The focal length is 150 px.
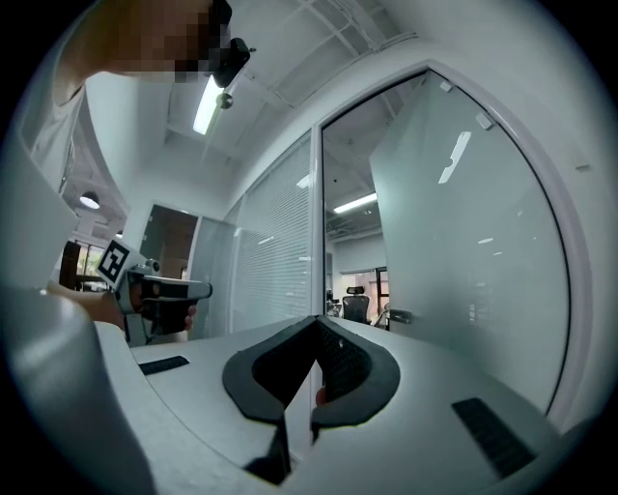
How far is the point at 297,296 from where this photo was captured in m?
0.644

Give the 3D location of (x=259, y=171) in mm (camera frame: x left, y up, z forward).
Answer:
(594, 819, 1471)

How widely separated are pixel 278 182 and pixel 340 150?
6.109 ft

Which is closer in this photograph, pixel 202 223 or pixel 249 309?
pixel 249 309

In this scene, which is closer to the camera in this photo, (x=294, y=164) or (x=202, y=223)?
(x=294, y=164)

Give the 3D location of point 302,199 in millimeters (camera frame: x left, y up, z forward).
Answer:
(55, 252, 784)

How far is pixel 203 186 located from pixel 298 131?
7.077 ft

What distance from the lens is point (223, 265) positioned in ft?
5.547

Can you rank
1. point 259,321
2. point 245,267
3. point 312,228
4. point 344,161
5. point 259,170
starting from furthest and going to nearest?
point 344,161, point 259,170, point 245,267, point 259,321, point 312,228

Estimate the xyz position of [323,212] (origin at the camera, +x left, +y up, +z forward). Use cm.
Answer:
(-5.1, 16.4, 71.1)

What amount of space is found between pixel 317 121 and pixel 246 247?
116.3cm

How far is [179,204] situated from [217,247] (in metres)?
0.991

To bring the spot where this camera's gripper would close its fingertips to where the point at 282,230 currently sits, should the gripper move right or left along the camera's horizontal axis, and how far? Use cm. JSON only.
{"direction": "left", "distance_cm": 17.5}

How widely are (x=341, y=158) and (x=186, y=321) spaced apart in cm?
295.2

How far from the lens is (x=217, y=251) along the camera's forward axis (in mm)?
2122

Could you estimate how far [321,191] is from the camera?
2.417 ft

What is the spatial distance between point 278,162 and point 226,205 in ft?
5.700

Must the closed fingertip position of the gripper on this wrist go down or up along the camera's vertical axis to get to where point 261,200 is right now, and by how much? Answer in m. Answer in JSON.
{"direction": "up", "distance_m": 0.446}

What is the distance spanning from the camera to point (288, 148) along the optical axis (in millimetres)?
1078

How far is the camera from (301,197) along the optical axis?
797 mm

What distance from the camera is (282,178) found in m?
1.027

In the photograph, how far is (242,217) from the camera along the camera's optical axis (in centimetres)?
148.0

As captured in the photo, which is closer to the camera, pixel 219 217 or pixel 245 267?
pixel 245 267

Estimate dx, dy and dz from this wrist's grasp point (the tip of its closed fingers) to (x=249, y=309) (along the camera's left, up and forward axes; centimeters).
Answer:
(45.9, -42.4, 87.3)

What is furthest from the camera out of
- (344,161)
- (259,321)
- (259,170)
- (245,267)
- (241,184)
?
(344,161)

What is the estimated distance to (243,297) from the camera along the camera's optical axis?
42.52 inches

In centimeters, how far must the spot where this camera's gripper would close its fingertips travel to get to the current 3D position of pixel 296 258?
60.4
